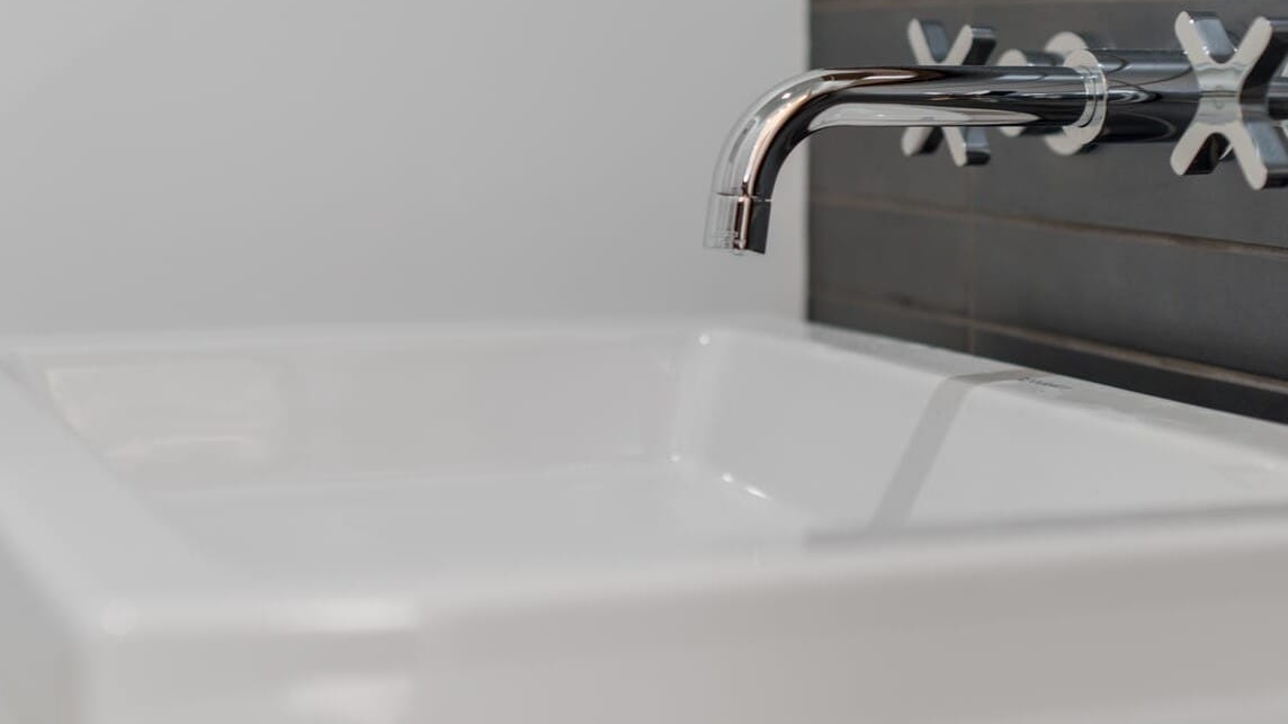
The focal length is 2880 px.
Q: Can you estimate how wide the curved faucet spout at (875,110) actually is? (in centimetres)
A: 2.7 cm or so.
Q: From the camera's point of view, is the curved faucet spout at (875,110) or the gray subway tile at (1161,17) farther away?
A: The gray subway tile lies farther out.
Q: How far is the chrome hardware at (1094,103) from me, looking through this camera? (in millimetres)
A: The depth is 1349 mm.
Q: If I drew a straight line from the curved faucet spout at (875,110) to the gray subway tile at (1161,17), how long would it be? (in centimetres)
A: Just about 26.1 cm.
